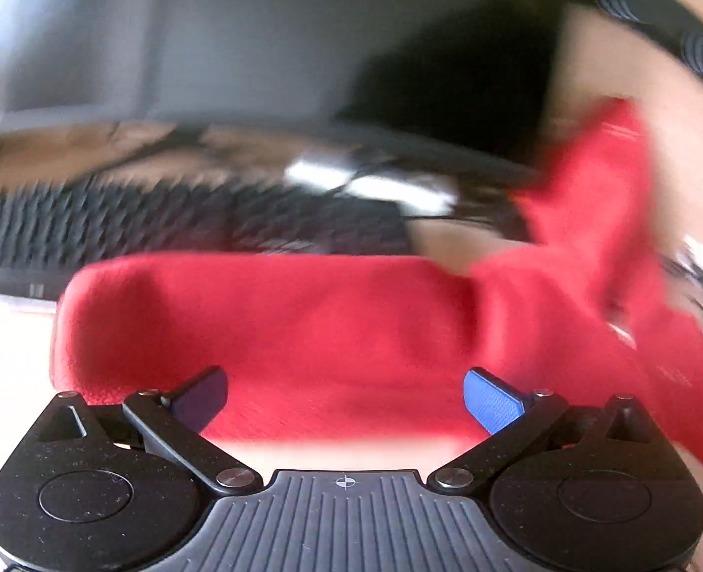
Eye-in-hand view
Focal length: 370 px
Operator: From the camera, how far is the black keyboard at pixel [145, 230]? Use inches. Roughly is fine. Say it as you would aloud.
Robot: Nine inches.
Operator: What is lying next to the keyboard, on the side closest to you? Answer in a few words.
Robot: A piece of red fabric
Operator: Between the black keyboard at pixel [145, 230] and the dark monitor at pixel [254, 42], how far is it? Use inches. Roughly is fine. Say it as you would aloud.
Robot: Six inches.
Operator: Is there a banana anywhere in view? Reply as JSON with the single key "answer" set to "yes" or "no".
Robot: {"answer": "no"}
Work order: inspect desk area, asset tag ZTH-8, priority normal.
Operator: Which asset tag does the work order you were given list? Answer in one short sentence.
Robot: The asset tag is ZTH-8.
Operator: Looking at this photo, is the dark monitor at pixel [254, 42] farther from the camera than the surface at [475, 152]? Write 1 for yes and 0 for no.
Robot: 0
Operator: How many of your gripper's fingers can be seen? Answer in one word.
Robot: Two
